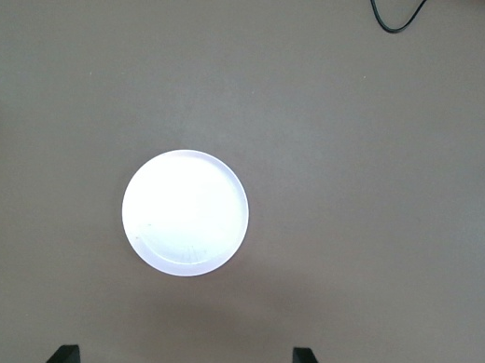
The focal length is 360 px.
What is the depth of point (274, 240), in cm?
54.4
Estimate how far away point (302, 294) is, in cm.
55.0
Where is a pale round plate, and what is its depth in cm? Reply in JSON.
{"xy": [185, 212], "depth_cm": 54.3}
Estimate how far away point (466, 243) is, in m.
0.529
